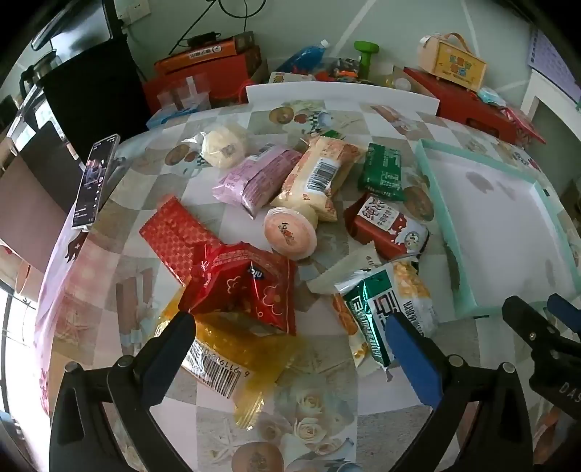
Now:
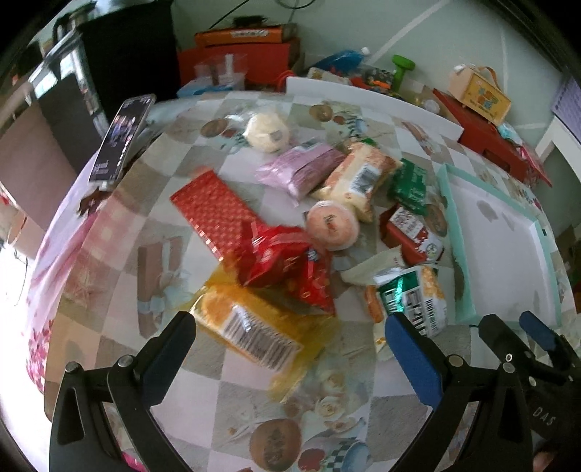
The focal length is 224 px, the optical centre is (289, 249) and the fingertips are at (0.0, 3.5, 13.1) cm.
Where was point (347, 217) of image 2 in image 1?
[302, 222]
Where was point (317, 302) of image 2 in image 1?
[272, 322]
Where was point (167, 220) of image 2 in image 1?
[138, 253]
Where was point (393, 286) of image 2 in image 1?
[358, 293]
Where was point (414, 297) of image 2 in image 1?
[387, 302]
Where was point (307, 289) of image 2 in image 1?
[260, 308]
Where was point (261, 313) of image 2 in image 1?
[207, 340]
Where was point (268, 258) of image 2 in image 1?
[209, 282]
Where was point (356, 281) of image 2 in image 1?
[323, 291]
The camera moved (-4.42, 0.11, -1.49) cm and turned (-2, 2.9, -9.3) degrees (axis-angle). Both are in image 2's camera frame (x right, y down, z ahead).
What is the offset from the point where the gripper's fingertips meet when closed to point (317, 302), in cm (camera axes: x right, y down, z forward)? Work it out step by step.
Match in image 1: (272, 322)
Lens distortion: small
Without the rotation = (272, 322) rotated by (2, -2.9, 9.3) degrees = (250, 309)
Disparity in x = 250 - 317 = -67 px
Pixels from centre = 250 - 289 = -39 px
Depth = (focal length * move right - pixels from centre * move ahead) / disparity = (224 * (-4.42) - (-39) * (-1.49)) / (-67) = (-990.08 - 58.11) / (-67) = -1048.19 / (-67) = 15.6 cm
Right of the camera = (x - centre x) * depth / focal length = (317 - 289) * 15.6 / 224 = 1.9 cm
Down from the camera = (y - centre y) * depth / focal length = (302 - 249) * 15.6 / 224 = 3.7 cm
From the fingertips = (right, down, depth) - fingertips = (1.9, 3.7, 15.6) - (0.0, 3.5, 13.1) = (1.9, 0.2, 2.5) cm
Is that point where the fingertips would close? no
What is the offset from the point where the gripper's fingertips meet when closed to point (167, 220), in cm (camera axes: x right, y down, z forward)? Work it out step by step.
Match in image 1: (138, 253)
Lens distortion: too large to triangulate
Depth ≈ 21.1 cm
Right of the camera ≈ -13.0 cm
Down from the camera ≈ -3.2 cm
From the fingertips = (right, down, depth) - fingertips = (-13.0, -3.2, 21.1) - (0.0, 3.5, 13.1) = (-13.0, -6.7, 8.0) cm
Is that point where the fingertips would close? no
